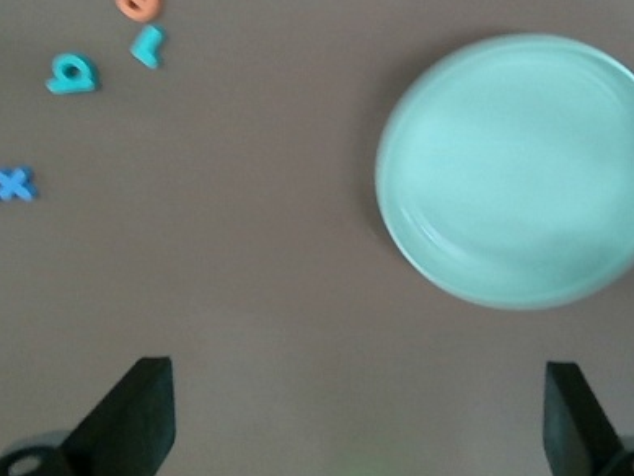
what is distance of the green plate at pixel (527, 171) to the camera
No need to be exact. Estimated at 44 centimetres.
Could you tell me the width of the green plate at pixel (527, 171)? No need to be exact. That'd be about 20 centimetres.
